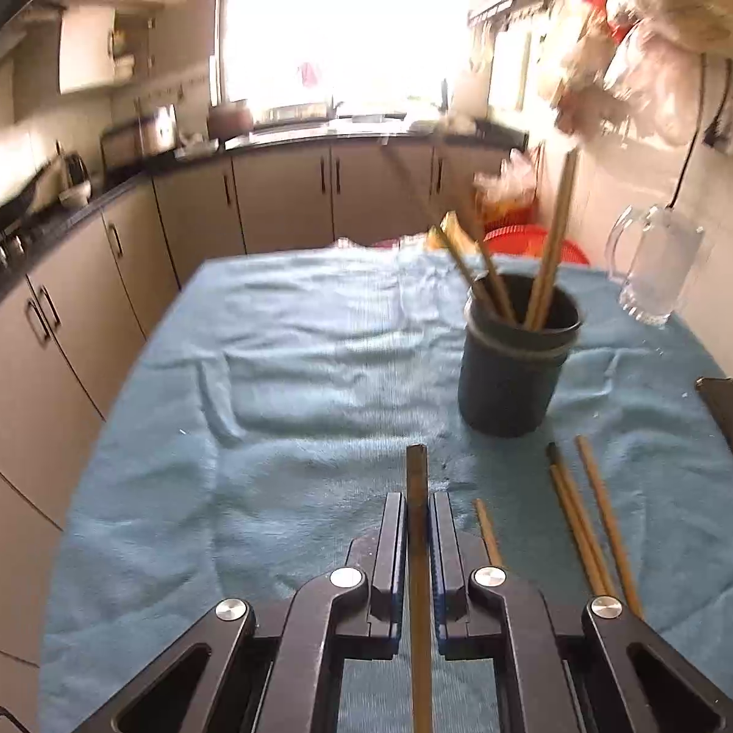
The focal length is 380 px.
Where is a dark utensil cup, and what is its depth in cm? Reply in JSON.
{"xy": [510, 367], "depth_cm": 24.1}
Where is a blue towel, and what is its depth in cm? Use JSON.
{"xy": [263, 422], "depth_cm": 28.1}
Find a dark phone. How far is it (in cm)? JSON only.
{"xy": [720, 394], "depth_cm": 34.0}
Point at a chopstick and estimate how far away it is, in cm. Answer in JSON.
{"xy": [585, 450], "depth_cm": 28.4}
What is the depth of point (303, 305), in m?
0.39
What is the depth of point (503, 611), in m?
0.07
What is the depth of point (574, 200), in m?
0.89
